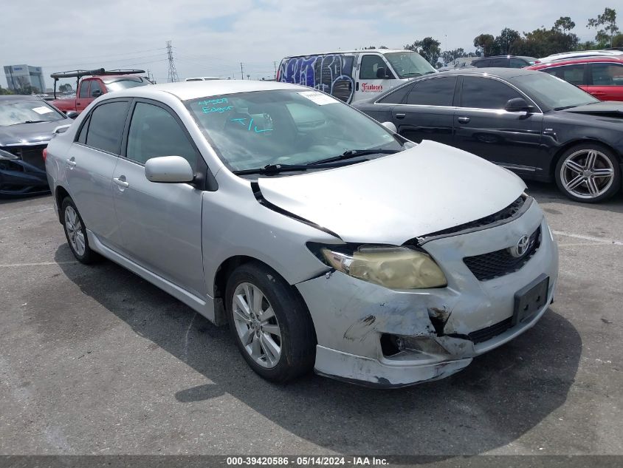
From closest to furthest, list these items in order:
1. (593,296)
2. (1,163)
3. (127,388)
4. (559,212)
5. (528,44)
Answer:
(127,388) → (593,296) → (559,212) → (1,163) → (528,44)

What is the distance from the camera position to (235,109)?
3.86m

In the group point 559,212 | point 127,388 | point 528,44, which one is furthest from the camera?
point 528,44

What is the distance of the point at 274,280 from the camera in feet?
9.65

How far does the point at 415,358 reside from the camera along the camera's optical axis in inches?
107

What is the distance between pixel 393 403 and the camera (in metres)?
2.97

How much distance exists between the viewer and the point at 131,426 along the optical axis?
9.60 feet

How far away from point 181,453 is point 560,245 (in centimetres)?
386

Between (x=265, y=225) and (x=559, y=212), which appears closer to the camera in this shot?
(x=265, y=225)

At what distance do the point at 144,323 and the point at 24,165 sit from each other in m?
5.62

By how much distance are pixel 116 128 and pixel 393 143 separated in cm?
217

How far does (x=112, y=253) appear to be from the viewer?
4.60m

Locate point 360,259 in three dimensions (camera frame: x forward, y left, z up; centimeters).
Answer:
(268, -23, -12)

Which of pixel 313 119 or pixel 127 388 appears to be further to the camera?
pixel 313 119

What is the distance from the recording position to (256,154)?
11.6 feet

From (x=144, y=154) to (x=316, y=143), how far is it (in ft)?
4.15

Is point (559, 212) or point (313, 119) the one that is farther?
point (559, 212)

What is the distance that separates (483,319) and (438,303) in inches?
10.6

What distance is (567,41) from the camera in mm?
54454

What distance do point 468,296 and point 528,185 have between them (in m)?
5.28

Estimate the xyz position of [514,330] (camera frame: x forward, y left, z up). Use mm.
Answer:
(2921, -1055, -502)

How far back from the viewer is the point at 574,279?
4333 mm

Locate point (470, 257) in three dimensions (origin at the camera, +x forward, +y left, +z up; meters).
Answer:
(2.75, -0.78, -0.12)
